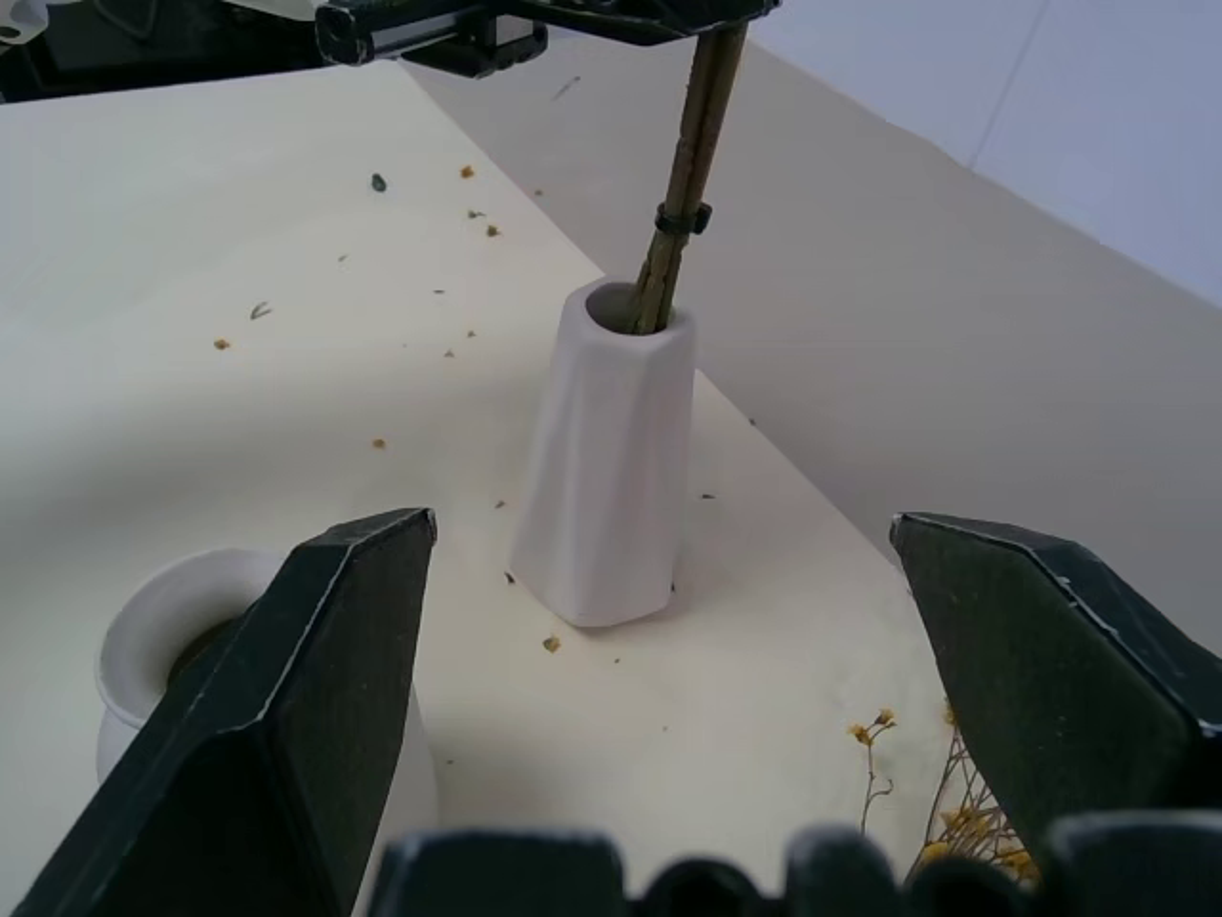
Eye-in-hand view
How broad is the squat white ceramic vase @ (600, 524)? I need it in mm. 59
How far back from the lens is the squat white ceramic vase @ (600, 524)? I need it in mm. 285
